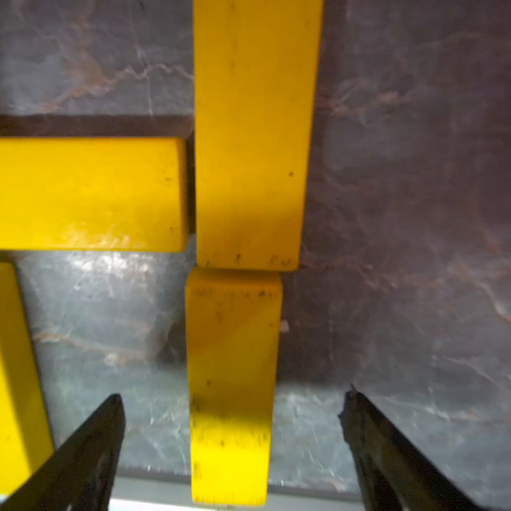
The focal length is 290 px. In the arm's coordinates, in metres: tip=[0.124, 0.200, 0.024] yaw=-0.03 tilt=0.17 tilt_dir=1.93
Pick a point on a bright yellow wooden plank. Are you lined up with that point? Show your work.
Bright yellow wooden plank: pixel (232, 345)
Spot straight below the gripper: (234, 403)
Error right in the picture ≈ -0.002 m
Error up in the picture ≈ 0.022 m
Picture right, in the arm's axes = (cos(yaw), sin(yaw)) = (cos(-0.03), sin(-0.03)) = (1.000, -0.030)
Picture up, in the arm's axes = (-sin(yaw), cos(yaw)) = (0.030, 1.000)
Move = error right × picture right + error up × picture up = -0.002 × (1.000, -0.030) + 0.022 × (0.030, 1.000) = (-0.001, 0.022) m
Goal = tip + move = (0.124, 0.200) + (-0.001, 0.022) = (0.123, 0.222) m
Length of the move = √((-0.001)² + 0.022²) = 0.022 m
Lined up (within 0.02 m)? 0.022 ≥ 0.02, so no
